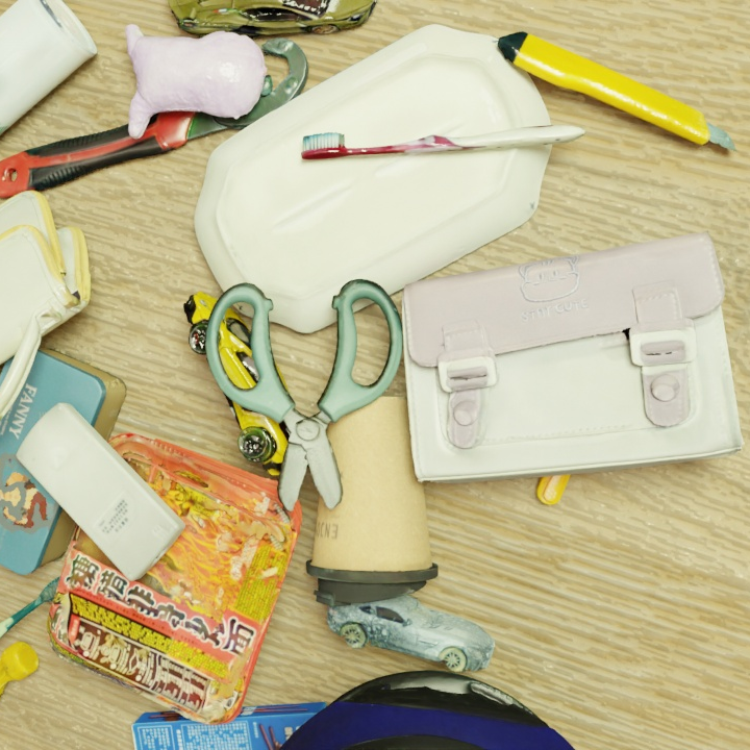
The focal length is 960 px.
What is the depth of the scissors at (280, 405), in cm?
64.9
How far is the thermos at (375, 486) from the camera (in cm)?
67.7
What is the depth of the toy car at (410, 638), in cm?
68.8
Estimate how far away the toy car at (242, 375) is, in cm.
70.2
